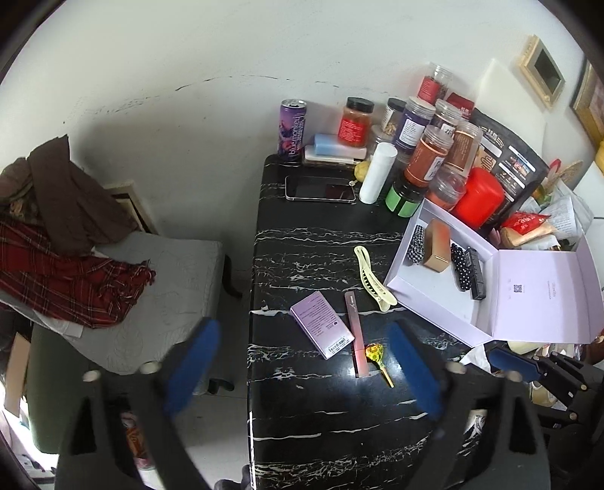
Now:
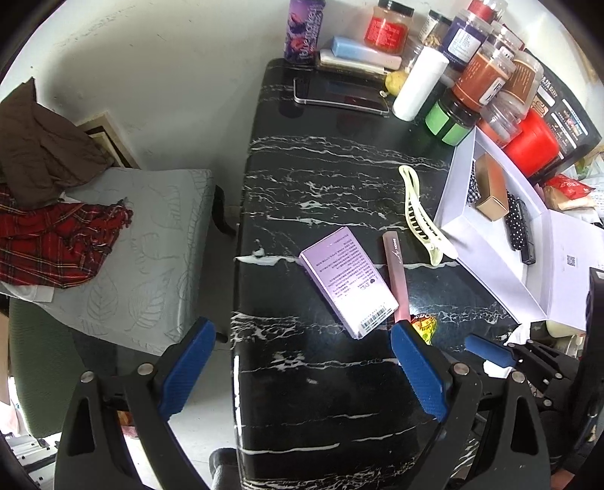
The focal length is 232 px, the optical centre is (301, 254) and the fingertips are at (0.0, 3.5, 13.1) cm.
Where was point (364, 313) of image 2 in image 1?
[330, 342]
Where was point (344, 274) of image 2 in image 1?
[317, 319]
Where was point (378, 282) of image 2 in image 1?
[339, 324]
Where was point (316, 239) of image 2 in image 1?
[300, 299]
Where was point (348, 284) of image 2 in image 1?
[319, 325]
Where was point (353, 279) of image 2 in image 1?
[322, 322]
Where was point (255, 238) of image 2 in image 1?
[262, 299]
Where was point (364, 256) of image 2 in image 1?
[330, 308]
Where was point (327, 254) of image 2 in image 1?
[306, 308]
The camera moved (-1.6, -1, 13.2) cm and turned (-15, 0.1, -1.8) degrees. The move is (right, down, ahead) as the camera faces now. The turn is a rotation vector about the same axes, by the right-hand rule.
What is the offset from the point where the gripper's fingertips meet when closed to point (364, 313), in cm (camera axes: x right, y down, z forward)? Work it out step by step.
In image 1: (330, 342)
Lens distortion: small
Corrected for the turn = (330, 342) rotated by (15, -0.1, 1.8) degrees = (326, 278)
Parallax in x = 326 - 364 = -38 px
Pixels from centre = 326 - 301 = 25 px
Depth = (focal length * move right - pixels from centre * move ahead) / parallax = (232 * (-1.6) - 25 * 13.2) / (-38) = (-371.2 - 330) / (-38) = -701.2 / (-38) = 18.5 cm
Right of the camera: about 5.3 cm
Down from the camera: about 4.9 cm
From the fingertips = (right, down, depth) - fingertips = (5.3, 4.9, 18.5) - (0.0, 3.5, 13.1) = (5.3, 1.4, 5.4) cm
Would closing now pinch that exact spot? no
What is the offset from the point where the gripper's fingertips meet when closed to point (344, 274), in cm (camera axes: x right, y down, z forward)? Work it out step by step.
In image 1: (317, 319)
Lens distortion: small
Corrected for the turn = (317, 319) rotated by (15, -0.1, 1.8) degrees = (315, 257)
Parallax in x = 315 - 344 = -29 px
Pixels from centre = 315 - 301 = 14 px
Depth = (focal length * move right - pixels from centre * move ahead) / parallax = (232 * (-1.6) - 14 * 13.2) / (-29) = (-371.2 - 184.8) / (-29) = -556 / (-29) = 19.2 cm
Right of the camera: about 3.7 cm
Down from the camera: about 1.6 cm
From the fingertips = (right, down, depth) - fingertips = (3.7, 1.6, 19.2) - (0.0, 3.5, 13.1) = (3.7, -1.9, 6.1) cm
Would closing now pinch that exact spot? no
